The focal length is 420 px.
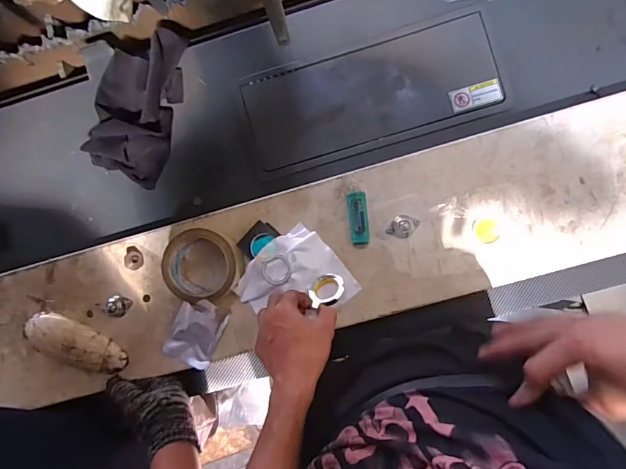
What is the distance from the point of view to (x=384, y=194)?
592 mm

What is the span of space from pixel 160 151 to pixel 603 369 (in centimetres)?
57.7

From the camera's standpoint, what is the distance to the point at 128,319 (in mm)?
622

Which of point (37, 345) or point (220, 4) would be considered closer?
point (37, 345)

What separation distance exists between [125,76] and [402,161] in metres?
0.43

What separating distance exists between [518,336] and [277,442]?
0.25 meters

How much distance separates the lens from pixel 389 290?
0.59 meters

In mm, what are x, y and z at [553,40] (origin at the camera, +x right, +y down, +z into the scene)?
(344, -277, 606)

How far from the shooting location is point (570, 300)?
1375mm

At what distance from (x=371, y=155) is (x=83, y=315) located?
19.51 inches

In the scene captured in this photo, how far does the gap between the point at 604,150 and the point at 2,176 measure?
892 mm

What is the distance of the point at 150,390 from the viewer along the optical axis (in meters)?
0.59

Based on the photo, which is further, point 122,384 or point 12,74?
point 12,74

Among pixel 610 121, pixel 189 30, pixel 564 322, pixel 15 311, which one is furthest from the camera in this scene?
pixel 189 30

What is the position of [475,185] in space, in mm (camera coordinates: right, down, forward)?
(224, -68, 584)

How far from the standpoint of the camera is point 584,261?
1.882 ft

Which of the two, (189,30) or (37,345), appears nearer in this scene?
(37,345)

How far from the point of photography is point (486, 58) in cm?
60.9

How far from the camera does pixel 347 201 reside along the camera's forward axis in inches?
23.23

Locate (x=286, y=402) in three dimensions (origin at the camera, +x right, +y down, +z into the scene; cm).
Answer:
(-2.8, 17.9, 45.0)

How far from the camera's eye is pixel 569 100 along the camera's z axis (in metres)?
0.60

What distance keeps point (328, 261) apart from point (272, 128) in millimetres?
217

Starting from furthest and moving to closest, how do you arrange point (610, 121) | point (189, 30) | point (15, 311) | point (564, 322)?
point (189, 30) > point (15, 311) > point (610, 121) > point (564, 322)
